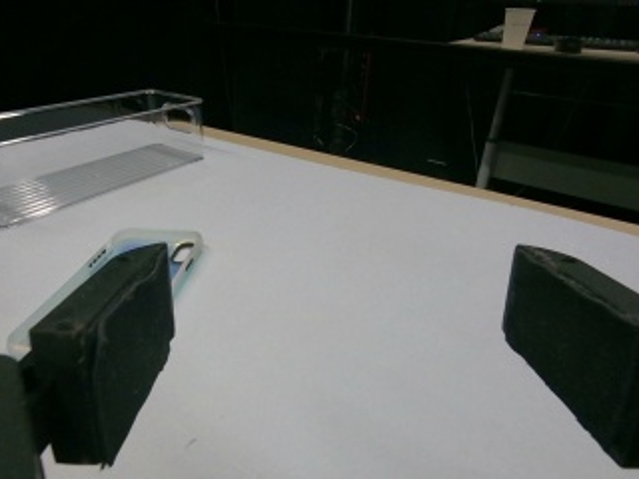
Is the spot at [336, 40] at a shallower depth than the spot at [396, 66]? Yep.
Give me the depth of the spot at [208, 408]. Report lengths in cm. 21.8
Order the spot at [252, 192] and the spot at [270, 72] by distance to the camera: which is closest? spot at [252, 192]
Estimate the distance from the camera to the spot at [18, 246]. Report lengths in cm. 33.9
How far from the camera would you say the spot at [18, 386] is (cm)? 5.5
